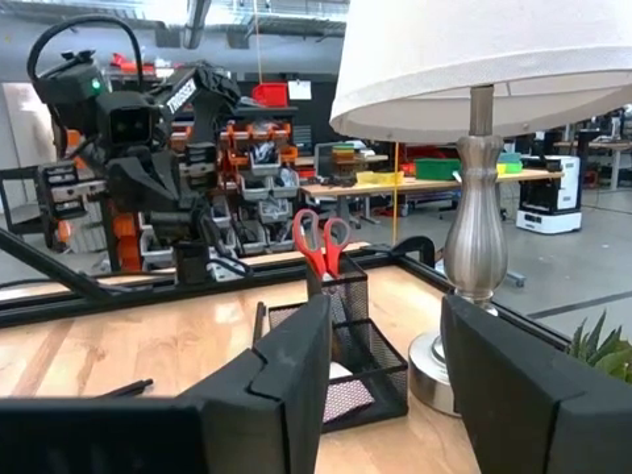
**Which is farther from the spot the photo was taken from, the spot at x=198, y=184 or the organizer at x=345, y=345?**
the spot at x=198, y=184

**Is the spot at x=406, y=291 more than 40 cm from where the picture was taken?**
yes

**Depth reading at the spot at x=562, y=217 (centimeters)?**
409.7 cm

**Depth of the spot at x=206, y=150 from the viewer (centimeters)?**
54.4 cm

